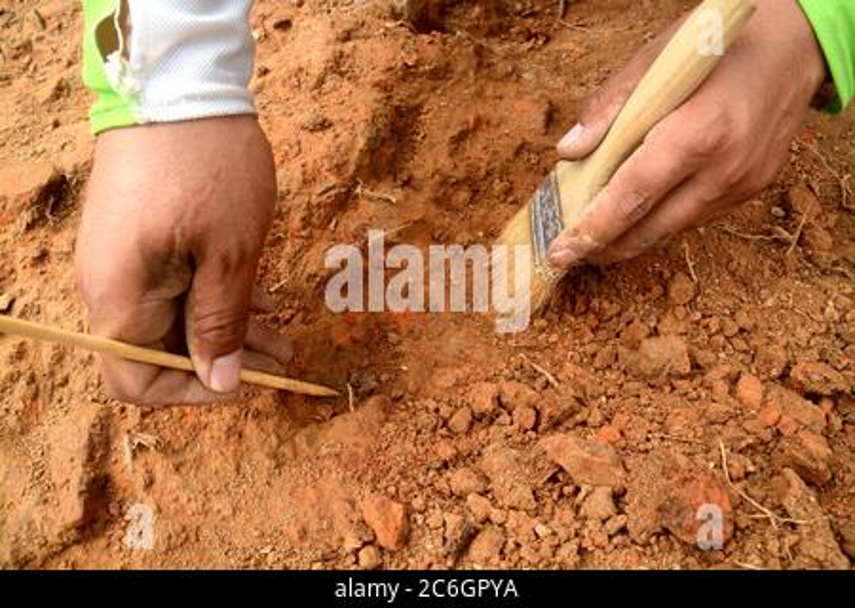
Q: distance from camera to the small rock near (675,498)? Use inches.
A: Somewhere near 21.0 inches.
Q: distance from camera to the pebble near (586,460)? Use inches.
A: Somewhere near 21.5 inches.
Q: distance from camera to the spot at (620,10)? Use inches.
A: Somewhere near 30.8 inches.
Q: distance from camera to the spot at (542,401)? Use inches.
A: Somewhere near 22.5 inches.
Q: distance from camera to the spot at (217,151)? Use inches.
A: Somewhere near 18.9 inches.
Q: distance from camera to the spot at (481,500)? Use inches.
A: Somewhere near 21.4 inches.
